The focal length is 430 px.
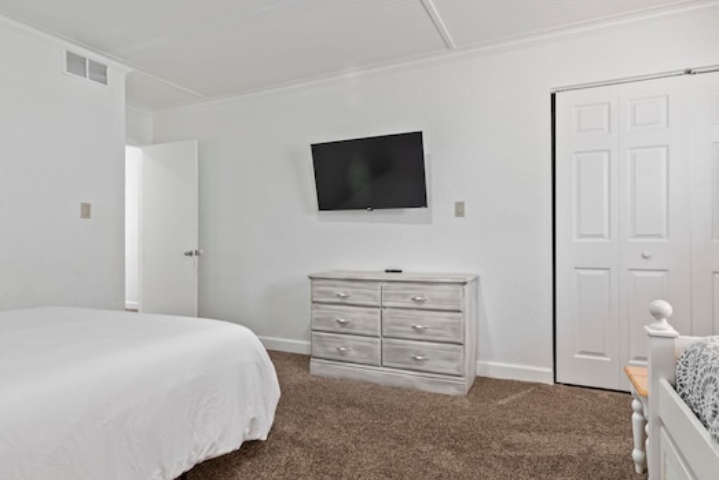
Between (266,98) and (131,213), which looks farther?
(131,213)

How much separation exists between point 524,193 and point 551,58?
3.22ft

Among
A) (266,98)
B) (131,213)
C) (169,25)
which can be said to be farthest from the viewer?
(131,213)

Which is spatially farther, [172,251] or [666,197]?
[172,251]

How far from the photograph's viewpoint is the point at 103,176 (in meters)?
3.48

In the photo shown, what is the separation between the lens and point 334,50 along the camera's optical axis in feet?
11.0

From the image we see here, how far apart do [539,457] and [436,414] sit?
66 centimetres

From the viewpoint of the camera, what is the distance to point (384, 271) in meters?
3.60

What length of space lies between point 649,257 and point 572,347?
0.80 meters

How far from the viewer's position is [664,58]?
278cm

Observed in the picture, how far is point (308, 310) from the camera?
13.2ft

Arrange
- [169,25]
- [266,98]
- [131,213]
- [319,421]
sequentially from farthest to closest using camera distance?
[131,213] → [266,98] → [169,25] → [319,421]

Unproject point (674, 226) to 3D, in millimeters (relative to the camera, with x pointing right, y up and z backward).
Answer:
(2040, 90, -2759)

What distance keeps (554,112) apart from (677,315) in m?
1.59

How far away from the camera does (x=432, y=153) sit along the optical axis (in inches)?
137

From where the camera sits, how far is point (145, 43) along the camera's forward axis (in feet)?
10.6

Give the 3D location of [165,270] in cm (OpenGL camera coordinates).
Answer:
(-205, -32, -458)

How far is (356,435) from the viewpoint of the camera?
2.31 metres

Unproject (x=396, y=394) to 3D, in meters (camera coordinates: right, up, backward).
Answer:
(0.26, -1.05, -2.95)

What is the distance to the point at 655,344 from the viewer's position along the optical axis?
146 cm

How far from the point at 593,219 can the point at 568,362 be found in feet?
3.39

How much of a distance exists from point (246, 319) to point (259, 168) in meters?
1.52
